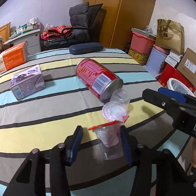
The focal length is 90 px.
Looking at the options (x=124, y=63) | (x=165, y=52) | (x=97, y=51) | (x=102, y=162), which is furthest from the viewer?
(x=165, y=52)

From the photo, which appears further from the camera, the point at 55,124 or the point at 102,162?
the point at 55,124

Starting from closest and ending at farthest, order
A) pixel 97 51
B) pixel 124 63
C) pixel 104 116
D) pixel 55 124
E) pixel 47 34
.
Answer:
pixel 55 124, pixel 104 116, pixel 124 63, pixel 97 51, pixel 47 34

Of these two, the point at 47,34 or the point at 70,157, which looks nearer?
the point at 70,157

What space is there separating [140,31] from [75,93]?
0.920m

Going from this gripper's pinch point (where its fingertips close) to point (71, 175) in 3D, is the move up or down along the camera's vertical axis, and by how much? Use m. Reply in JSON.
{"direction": "down", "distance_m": 0.047}

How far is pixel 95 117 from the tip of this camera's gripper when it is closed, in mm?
20

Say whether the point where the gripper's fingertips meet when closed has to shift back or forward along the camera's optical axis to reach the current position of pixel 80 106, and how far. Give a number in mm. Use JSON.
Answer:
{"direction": "forward", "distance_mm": 23}

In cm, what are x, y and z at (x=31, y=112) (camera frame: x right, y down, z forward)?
(-11.1, 2.2, 12.6)

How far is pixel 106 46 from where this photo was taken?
820 mm

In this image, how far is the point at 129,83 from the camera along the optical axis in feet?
0.719

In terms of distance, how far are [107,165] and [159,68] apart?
39.28 inches

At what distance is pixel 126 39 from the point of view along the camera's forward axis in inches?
31.68

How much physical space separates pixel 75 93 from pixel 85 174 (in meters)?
0.133

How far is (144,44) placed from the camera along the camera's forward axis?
717 millimetres

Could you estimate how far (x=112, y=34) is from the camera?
0.701m

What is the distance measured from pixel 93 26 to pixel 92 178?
113.2cm

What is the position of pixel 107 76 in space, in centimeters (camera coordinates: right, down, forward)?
(1.4, -3.2, 13.5)

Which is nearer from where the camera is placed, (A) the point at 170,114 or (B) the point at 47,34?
(A) the point at 170,114

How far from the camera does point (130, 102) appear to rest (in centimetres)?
17.4

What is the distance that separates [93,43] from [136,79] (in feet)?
0.739

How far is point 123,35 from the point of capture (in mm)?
755

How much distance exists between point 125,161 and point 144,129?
0.207ft

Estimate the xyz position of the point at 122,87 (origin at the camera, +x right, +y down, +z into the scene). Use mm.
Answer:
(55, -23, 202)

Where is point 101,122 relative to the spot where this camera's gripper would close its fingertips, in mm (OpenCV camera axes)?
(2, -7, 9)

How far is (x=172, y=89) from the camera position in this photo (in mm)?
230

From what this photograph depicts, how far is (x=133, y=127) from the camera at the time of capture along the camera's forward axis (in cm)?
13.6
